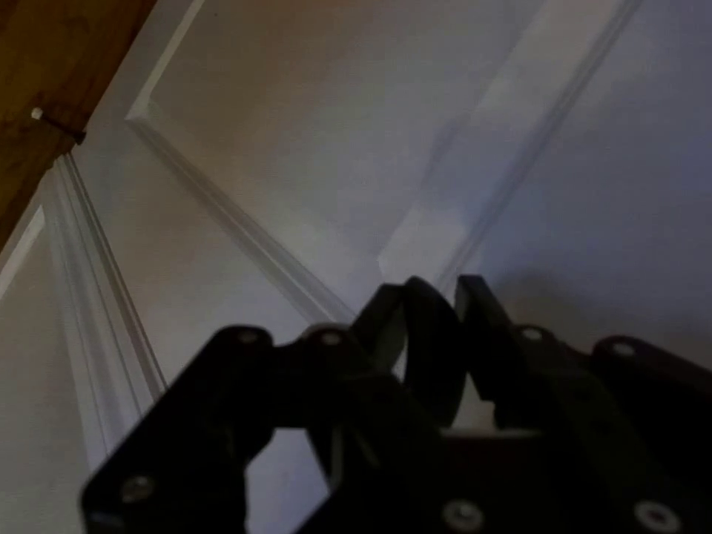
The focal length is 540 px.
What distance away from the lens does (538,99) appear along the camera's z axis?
0.241 metres

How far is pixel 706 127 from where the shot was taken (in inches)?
7.33

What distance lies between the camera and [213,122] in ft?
1.633

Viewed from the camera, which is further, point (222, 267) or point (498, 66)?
point (222, 267)

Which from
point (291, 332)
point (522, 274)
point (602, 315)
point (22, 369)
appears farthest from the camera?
point (22, 369)

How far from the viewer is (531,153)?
0.760 feet

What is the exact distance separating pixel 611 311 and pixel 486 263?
0.054m

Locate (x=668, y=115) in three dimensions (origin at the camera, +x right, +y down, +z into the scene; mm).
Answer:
(109, -53, 197)

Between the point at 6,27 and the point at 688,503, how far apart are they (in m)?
0.988

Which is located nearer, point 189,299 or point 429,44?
point 429,44

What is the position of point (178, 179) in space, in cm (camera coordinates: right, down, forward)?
(-16.6, -8.1, 50.1)

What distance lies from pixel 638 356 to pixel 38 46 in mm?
957

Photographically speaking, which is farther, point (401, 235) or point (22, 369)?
point (22, 369)

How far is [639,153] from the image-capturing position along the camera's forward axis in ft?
0.651

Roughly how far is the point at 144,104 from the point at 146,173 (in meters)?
0.163

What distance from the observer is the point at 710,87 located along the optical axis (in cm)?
19.1

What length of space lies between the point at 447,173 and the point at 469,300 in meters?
0.120

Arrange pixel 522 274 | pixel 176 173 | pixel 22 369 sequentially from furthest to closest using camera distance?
1. pixel 22 369
2. pixel 176 173
3. pixel 522 274

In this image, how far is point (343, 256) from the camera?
291 millimetres

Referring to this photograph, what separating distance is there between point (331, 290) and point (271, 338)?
166mm

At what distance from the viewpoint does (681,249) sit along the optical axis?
17.7 cm

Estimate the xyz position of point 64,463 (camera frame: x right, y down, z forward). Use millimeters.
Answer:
(-229, 155, 416)

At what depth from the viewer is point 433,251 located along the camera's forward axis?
0.813 ft
